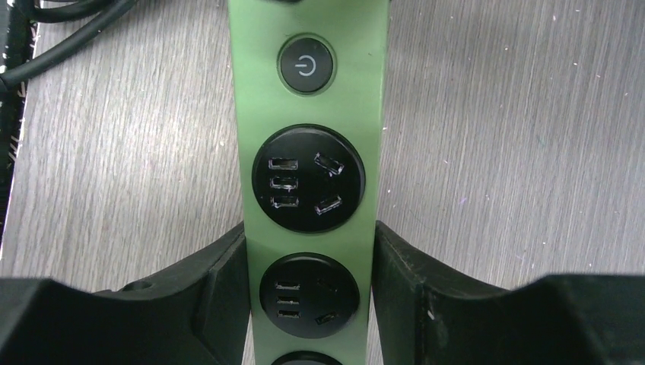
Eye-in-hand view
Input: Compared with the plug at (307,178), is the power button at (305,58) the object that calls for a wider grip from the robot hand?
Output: No.
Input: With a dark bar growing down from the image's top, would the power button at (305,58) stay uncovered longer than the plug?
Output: No.
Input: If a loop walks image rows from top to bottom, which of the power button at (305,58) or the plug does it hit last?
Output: The plug.
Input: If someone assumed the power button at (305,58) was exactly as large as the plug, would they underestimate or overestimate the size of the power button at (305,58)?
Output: Overestimate.
